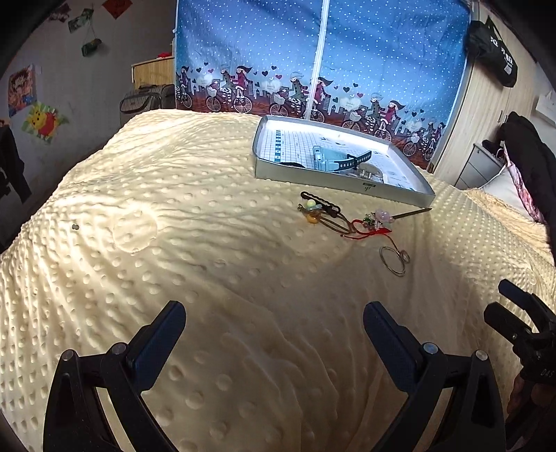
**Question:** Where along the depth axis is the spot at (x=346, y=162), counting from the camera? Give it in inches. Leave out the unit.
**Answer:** 12.4

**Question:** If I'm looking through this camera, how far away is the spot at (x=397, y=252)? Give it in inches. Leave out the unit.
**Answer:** 10.2

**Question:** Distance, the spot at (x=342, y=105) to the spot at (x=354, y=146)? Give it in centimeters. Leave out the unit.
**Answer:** 54.5

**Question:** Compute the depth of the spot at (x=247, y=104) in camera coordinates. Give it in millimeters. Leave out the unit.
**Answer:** 918

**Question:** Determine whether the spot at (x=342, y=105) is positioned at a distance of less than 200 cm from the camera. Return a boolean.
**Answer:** true

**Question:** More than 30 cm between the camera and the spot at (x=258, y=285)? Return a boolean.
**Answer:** false

